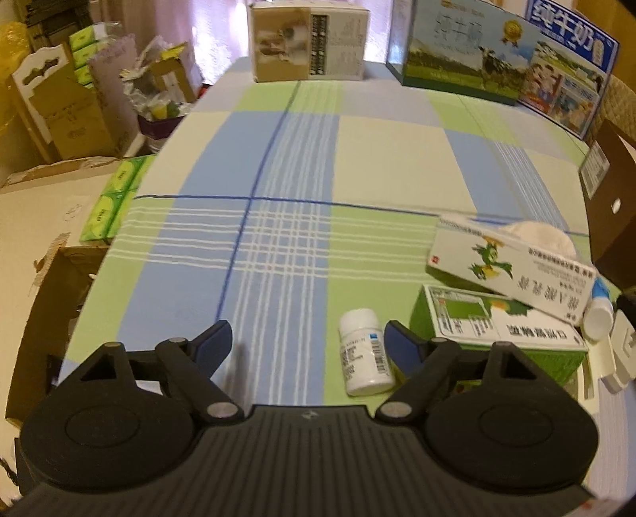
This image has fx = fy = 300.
(1) how far is it the white pill bottle at (364,352) to the green carton at (497,330)
(1) 36 cm (2) 8 cm (3) 16 cm
Solution: 2
(2) How far is the green carton at (497,330) from where the picture was taken?
(1) 3 cm (2) 6 cm (3) 13 cm
Solution: 3
(3) Quick check: how far is point (159,274) from point (267,236)?
(1) 2 cm (2) 20 cm (3) 9 cm (4) 4 cm
Solution: 3
(4) What depth does the camera see the checked bench at (278,159) at?
(1) 56 cm (2) 30 cm (3) 16 cm (4) 8 cm
Solution: 2
(5) Depth-wise, which is further back, the tilted white box at (505,262) or point (159,274)?
(1) the tilted white box at (505,262) (2) point (159,274)
Solution: 2
(6) Compute the depth of the white pill bottle at (364,352) in camera coordinates.
(1) 15 cm (2) 28 cm (3) 8 cm (4) 50 cm
Solution: 1
(7) Check if point (267,236) is closer to camera than point (214,381).
(1) No (2) Yes
Solution: 1
(8) So how far away from us is point (358,306) in this picture?
(1) 20 cm (2) 12 cm
Solution: 1
